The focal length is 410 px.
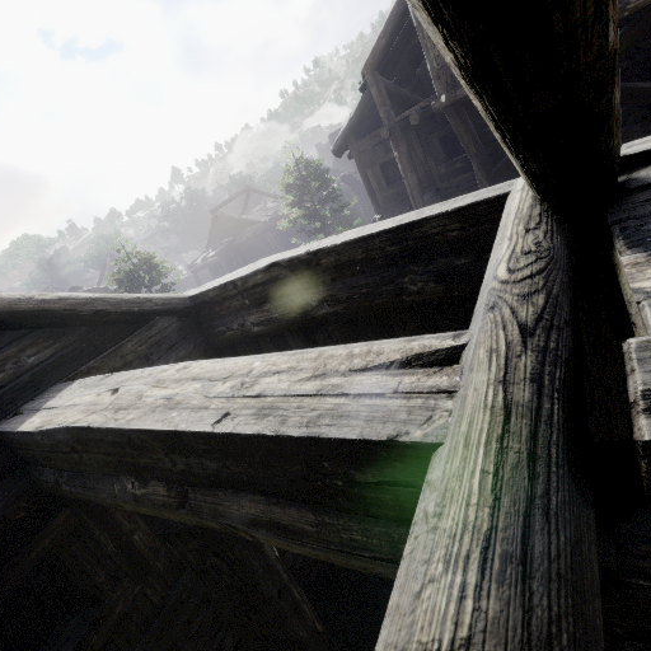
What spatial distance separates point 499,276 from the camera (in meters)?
1.76

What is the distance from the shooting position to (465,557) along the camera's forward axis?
2.59 feet

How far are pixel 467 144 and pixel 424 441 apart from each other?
1140 cm

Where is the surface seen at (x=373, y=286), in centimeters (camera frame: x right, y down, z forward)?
(46, -37, 388)

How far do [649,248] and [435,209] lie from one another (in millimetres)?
1900

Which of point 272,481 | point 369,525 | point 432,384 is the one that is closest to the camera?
point 432,384

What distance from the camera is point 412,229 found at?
3.46 m

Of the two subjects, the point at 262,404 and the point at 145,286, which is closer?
the point at 262,404

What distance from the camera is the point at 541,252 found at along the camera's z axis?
1853 mm

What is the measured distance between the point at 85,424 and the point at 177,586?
12.3ft

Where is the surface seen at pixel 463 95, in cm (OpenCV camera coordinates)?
(318, -528, 946)

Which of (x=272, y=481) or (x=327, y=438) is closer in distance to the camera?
(x=327, y=438)

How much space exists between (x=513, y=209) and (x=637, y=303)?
1.17m

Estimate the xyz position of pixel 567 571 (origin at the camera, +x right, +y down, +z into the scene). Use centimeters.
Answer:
(47, 48, 78)

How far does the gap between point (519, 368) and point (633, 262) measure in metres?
0.92

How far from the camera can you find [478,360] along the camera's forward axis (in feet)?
4.36

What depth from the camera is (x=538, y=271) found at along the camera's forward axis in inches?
67.3

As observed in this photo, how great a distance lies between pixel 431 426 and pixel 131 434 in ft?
5.38

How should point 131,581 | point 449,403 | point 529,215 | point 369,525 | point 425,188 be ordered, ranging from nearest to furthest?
point 449,403
point 369,525
point 529,215
point 131,581
point 425,188

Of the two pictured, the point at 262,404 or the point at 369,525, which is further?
the point at 262,404

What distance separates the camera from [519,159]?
1830 millimetres

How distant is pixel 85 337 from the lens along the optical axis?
14.4ft

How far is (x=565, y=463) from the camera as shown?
98 cm
